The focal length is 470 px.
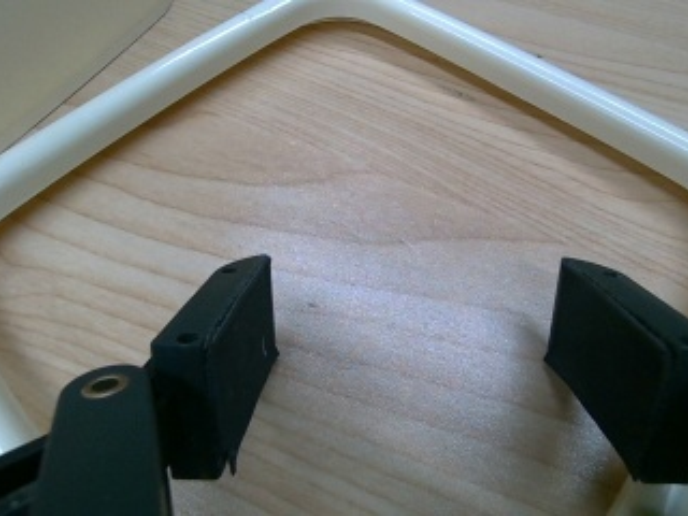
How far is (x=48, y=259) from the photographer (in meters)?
0.122

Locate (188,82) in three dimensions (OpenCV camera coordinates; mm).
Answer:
(-47, -53, 144)

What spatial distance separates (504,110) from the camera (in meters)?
0.142

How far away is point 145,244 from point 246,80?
0.065 metres

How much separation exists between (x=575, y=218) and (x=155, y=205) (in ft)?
0.371

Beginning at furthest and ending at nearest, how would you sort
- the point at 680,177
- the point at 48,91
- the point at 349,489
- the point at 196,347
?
1. the point at 48,91
2. the point at 680,177
3. the point at 349,489
4. the point at 196,347

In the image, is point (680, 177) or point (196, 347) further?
point (680, 177)

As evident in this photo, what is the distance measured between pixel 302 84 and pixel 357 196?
0.160 ft

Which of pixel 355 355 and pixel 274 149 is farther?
pixel 274 149

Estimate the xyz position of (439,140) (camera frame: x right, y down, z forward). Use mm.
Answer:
(29, -35, 137)

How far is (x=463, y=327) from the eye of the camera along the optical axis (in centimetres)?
10.7

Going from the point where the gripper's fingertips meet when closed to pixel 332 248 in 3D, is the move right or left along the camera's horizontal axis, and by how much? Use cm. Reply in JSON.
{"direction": "left", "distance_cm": 1.9}

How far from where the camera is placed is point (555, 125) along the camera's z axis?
0.452 feet

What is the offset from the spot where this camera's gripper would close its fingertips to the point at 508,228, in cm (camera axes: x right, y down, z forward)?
(2.7, -1.6, 0.9)

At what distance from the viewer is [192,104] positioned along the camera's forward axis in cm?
14.9

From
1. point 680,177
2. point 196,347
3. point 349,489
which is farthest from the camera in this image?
point 680,177

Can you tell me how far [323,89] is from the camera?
150 mm

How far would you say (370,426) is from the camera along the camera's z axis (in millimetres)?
97

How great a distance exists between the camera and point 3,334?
112mm

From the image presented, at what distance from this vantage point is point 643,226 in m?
0.118

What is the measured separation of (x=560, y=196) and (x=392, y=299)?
0.185ft

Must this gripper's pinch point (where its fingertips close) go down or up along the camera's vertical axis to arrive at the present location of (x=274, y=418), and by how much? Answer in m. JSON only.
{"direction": "down", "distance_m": 0.025}

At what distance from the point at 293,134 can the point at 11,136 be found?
0.082m

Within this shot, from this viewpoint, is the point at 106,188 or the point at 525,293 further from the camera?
the point at 106,188

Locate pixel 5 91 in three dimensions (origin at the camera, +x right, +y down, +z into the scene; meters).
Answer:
(-0.094, -0.047, 0.135)

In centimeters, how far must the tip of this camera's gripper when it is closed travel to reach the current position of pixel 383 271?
0.9

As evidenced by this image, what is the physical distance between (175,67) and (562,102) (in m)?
0.113
